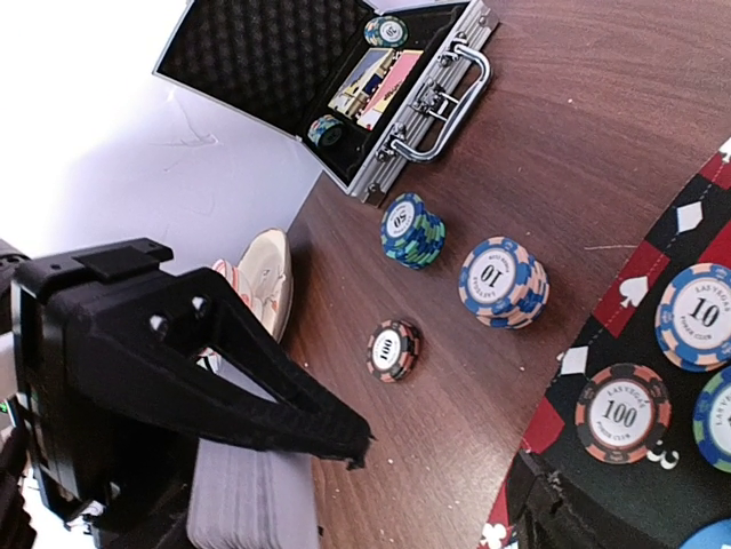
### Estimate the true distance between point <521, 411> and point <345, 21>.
47.1 cm.

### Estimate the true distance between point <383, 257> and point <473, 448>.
16.4 cm.

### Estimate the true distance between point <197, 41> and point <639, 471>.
51.8 cm.

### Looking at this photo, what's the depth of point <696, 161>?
13.1 cm.

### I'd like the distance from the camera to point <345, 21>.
42.2 cm.

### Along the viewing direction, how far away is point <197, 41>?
35.8 cm.

